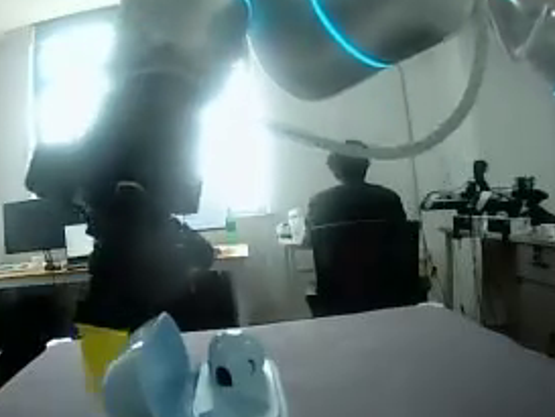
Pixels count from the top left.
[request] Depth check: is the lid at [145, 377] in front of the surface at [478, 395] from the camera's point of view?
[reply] Yes.
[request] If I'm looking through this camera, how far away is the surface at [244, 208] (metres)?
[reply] From where the picture was taken, the surface at [244, 208] is about 2.82 meters away.
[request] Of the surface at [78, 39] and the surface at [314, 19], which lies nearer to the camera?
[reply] Weighing the surface at [78, 39] against the surface at [314, 19] for camera distance, the nearer is the surface at [314, 19].
